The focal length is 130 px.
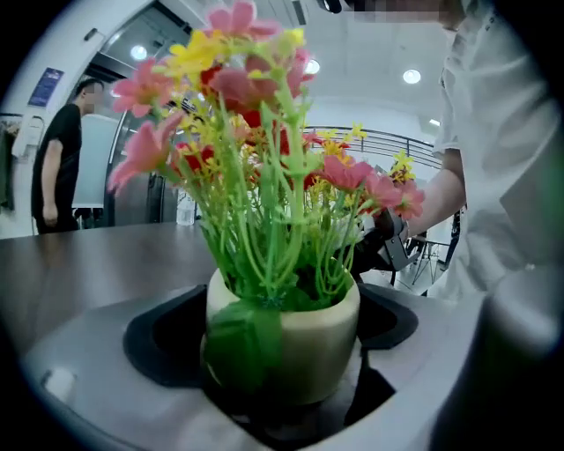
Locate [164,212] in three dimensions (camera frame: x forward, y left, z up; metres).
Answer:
(1.961, 2.138, 0.183)

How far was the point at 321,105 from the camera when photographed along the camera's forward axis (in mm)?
3698

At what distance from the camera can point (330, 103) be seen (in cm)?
360.2

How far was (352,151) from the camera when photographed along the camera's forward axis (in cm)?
353.3

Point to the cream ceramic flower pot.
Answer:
(310, 339)

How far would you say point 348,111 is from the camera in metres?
3.445

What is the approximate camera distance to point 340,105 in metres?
3.502

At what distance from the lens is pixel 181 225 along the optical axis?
1.523 ft

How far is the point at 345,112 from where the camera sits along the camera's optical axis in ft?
11.427

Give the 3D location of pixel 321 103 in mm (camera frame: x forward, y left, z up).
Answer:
(3691, -1392, 4244)

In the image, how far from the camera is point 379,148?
3360mm
